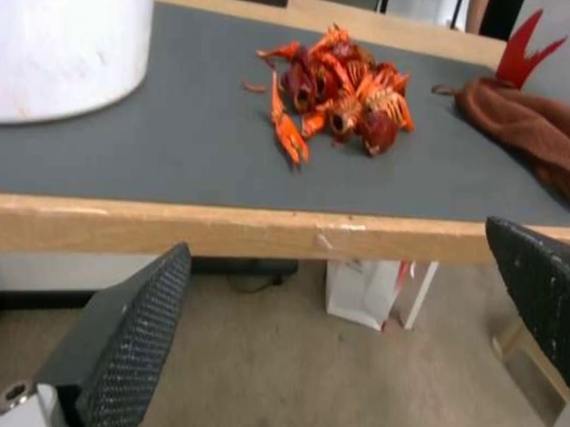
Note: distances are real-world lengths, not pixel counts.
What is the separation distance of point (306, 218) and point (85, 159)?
0.16 meters

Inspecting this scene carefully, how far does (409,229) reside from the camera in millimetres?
271

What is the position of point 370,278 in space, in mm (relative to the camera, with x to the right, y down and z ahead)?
(262, 149, 1078)

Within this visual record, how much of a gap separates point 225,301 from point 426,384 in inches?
24.78

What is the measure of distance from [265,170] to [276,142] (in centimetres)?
3.6

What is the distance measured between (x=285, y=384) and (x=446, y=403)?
477mm

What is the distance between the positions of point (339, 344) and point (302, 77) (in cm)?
83.6

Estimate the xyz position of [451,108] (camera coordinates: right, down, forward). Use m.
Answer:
(0.203, -0.096, 0.424)

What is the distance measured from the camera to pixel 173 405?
905 millimetres

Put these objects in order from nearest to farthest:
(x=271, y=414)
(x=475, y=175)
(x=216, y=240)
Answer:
(x=216, y=240) → (x=475, y=175) → (x=271, y=414)

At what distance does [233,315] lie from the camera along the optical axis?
3.515 feet

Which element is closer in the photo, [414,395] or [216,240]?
[216,240]

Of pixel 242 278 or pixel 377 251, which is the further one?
pixel 242 278

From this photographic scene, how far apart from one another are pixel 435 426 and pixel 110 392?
1095mm

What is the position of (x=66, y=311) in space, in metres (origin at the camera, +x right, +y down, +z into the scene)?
(-0.575, 0.193, 0.977)

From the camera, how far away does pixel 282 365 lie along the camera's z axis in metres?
1.01

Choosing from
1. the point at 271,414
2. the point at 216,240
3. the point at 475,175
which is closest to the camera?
the point at 216,240

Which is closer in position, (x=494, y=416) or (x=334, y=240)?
(x=334, y=240)

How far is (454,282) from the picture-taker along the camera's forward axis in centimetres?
130.9

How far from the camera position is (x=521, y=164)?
371 mm

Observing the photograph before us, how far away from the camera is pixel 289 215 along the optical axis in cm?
25.8

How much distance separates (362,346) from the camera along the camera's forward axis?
1.09 metres

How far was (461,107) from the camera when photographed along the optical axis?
0.42m
